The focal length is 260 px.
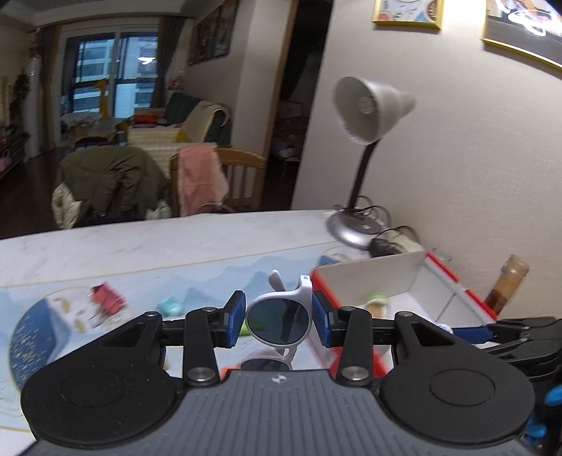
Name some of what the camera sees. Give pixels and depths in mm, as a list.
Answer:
- white sunglasses (279, 321): 141 mm

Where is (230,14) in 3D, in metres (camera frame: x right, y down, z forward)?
(-0.456, -2.129, 1.851)

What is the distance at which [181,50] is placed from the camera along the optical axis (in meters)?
3.49

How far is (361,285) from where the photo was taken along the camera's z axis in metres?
0.43

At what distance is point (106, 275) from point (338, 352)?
1.363 ft

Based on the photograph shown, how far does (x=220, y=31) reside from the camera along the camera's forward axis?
6.938 ft

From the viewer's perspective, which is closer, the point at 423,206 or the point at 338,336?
the point at 338,336

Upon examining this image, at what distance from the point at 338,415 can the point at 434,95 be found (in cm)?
87.7

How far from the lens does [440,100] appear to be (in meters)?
0.61

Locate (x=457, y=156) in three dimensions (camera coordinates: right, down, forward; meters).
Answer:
(0.518, -0.223, 0.608)

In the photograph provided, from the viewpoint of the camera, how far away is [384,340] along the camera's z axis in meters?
0.10

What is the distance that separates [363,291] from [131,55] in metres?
4.98

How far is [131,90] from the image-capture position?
3575 mm

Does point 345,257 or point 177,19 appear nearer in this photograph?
point 345,257

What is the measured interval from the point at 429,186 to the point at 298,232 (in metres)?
0.45

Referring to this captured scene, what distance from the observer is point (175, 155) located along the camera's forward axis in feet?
3.37

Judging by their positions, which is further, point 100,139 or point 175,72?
point 175,72

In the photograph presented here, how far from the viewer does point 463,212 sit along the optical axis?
619mm
